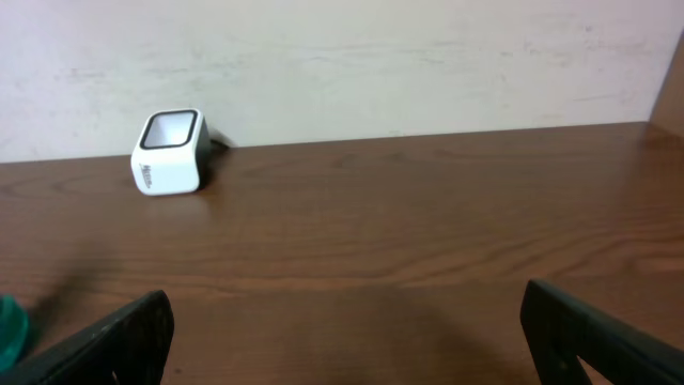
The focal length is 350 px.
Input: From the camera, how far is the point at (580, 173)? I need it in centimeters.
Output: 46.1
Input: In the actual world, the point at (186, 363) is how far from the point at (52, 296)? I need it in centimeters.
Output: 17.6
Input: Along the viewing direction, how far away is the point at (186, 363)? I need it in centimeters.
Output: 26.1
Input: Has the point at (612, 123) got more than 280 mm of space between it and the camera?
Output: Yes
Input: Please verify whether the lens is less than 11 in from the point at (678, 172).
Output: No
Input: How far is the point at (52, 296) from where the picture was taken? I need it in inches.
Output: 13.0
